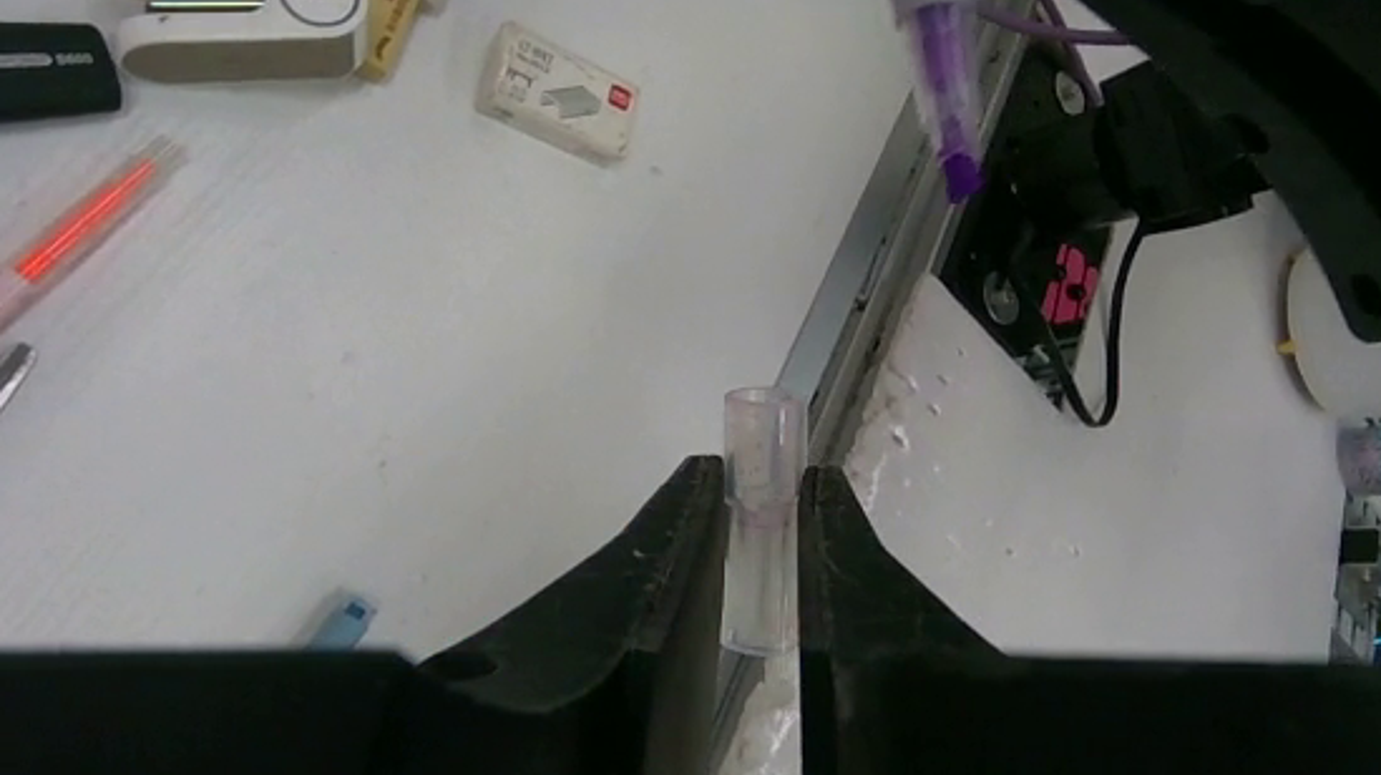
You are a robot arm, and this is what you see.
Query: What's the overall length of the small white eraser seen at (544, 91)?
A) 5.6 cm
B) 11.5 cm
Result: A)
Query: Teleop here, how wide is the small white eraser seen at (544, 91) so I can set the jaws?
A) 6.8 cm
B) 14.5 cm
C) 3.2 cm
D) 30.9 cm
Result: C)
Query: What's the z-distance of the small white eraser seen at (544, 91) from the camera?
A) 20.6 cm
B) 34.2 cm
Result: B)
